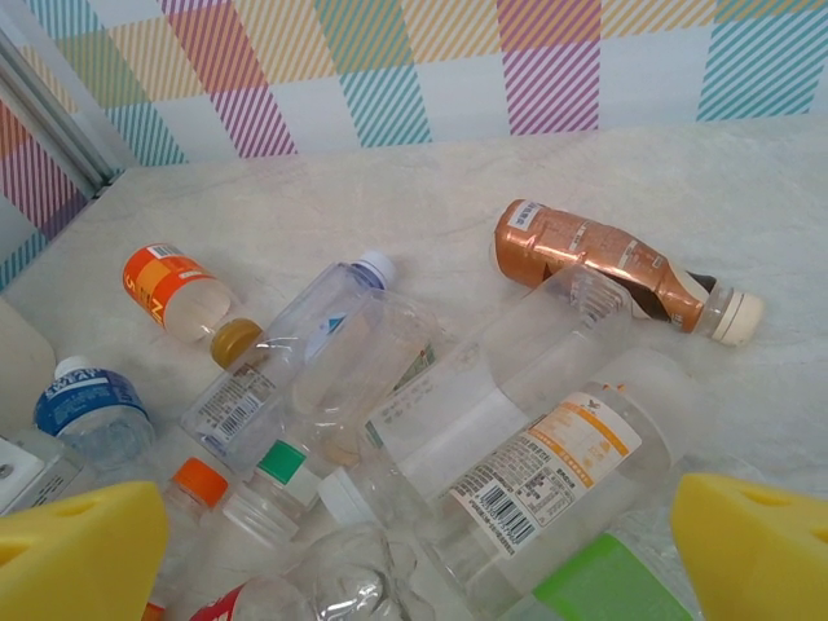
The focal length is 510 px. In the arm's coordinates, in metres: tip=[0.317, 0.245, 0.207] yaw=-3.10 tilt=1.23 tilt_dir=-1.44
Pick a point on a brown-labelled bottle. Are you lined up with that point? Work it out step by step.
Brown-labelled bottle: at (608, 265)
Spot straight below the gripper: below the picture
Gap right in the picture ~ 0.089 m
Gap up in the picture ~ 0.194 m
Picture right, in the arm's axes = (cos(yaw), sin(yaw)) = (cos(-3.10), sin(-3.10)) = (-0.999, -0.042)
Picture up, in the arm's axes = (-sin(yaw), cos(yaw)) = (0.042, -0.999)
Move = gap right * picture right + gap up * picture up = 0.089 * (-0.999, -0.042) + 0.194 * (0.042, -0.999) = (-0.081, -0.198) m
Goal = tip + move = (0.317, 0.245) + (-0.081, -0.198) = (0.236, 0.047) m
Distance to move = sqrt((-0.081)**2 + (-0.198)**2) = 0.214 m
Lined up (within 0.02 m)? 0.214 >= 0.02, so no
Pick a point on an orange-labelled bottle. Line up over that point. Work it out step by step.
Orange-labelled bottle: at (176, 291)
Spot straight below the gripper: below the picture
Gap right in the picture ~ -0.218 m
Gap up in the picture ~ 0.241 m
Picture right, in the arm's axes = (cos(yaw), sin(yaw)) = (cos(-3.10), sin(-3.10)) = (-0.999, -0.042)
Picture up, in the arm's axes = (-sin(yaw), cos(yaw)) = (0.042, -0.999)
Move = gap right * picture right + gap up * picture up = -0.218 * (-0.999, -0.042) + 0.241 * (0.042, -0.999) = (0.228, -0.232) m
Goal = tip + move = (0.317, 0.245) + (0.228, -0.232) = (0.545, 0.013) m
Distance to move = sqrt(0.228**2 + (-0.232)**2) = 0.325 m
Lined up to begin with (within 0.02 m)? 0.325 >= 0.02, so no
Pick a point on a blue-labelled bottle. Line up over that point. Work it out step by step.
Blue-labelled bottle: at (84, 408)
Spot straight below the gripper: below the picture
Gap right in the picture ~ -0.251 m
Gap up in the picture ~ 0.142 m
Picture right, in the arm's axes = (cos(yaw), sin(yaw)) = (cos(-3.10), sin(-3.10)) = (-0.999, -0.042)
Picture up, in the arm's axes = (-sin(yaw), cos(yaw)) = (0.042, -0.999)
Move = gap right * picture right + gap up * picture up = -0.251 * (-0.999, -0.042) + 0.142 * (0.042, -0.999) = (0.257, -0.131) m
Goal = tip + move = (0.317, 0.245) + (0.257, -0.131) = (0.574, 0.114) m
Distance to move = sqrt(0.257**2 + (-0.131)**2) = 0.288 m
Lined up to begin with (within 0.02 m)? 0.288 >= 0.02, so no
